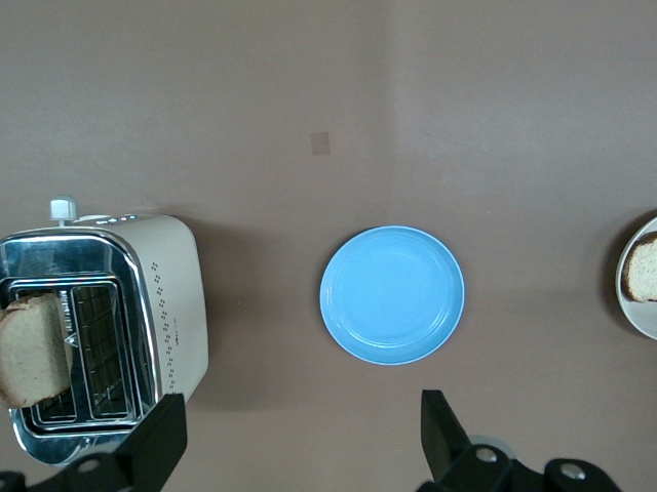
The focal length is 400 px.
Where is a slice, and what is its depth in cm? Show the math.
Pixel: (35, 354)
Opposite edges: (35, 296), (35, 403)
Apparent span = 403 - 296 = 107 px
True span ≈ 10.1 cm
Depth = focal length × true span / apparent span = 400 × 10.1 / 107 = 37.8 cm
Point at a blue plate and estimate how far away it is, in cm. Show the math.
Pixel: (393, 289)
Opposite edges: (320, 295), (464, 295)
Apparent span = 464 - 320 = 144 px
True span ≈ 19.8 cm
Depth = focal length × true span / apparent span = 400 × 19.8 / 144 = 55.0 cm
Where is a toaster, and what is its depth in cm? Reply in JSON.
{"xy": [121, 274], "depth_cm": 37.2}
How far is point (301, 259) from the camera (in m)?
0.555
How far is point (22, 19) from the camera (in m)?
0.495
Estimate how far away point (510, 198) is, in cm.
54.4
